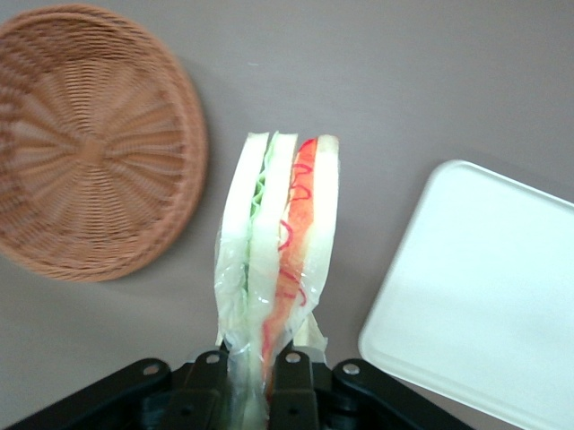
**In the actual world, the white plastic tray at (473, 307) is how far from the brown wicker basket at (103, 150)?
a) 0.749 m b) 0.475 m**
b)

